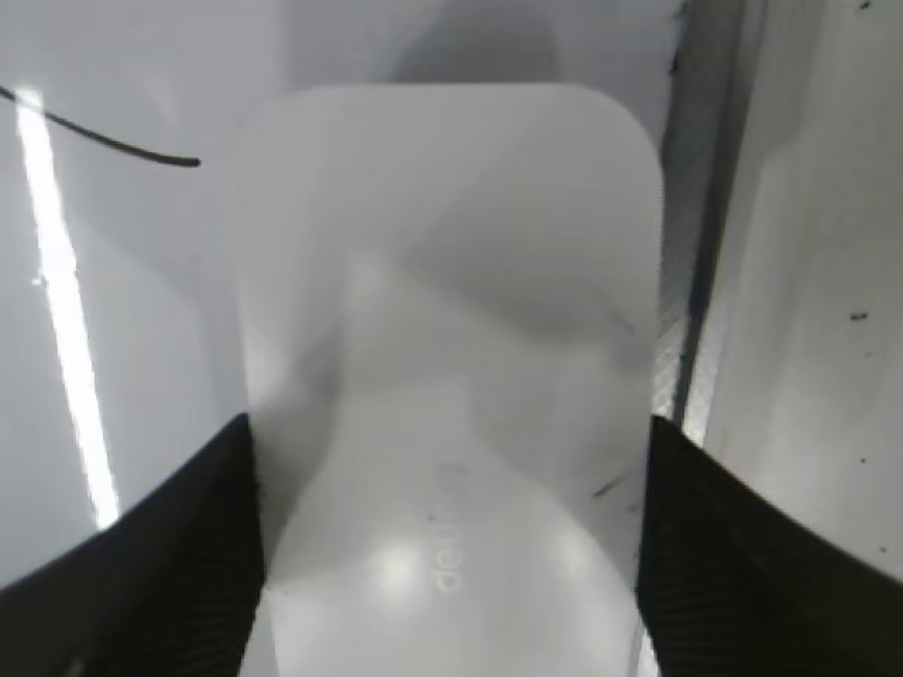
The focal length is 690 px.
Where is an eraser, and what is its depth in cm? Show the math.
Position in the image: (452, 312)
Endpoints: (247, 380), (651, 380)
Apparent span = 651 - 247 = 404 px
Actual span ≈ 6.0 cm
Distance from the camera = focal length * actual span / apparent span = 690 * 6.0 / 404 = 10.2 cm
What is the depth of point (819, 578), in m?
0.07
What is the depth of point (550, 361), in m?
0.10
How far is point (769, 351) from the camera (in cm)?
15.0
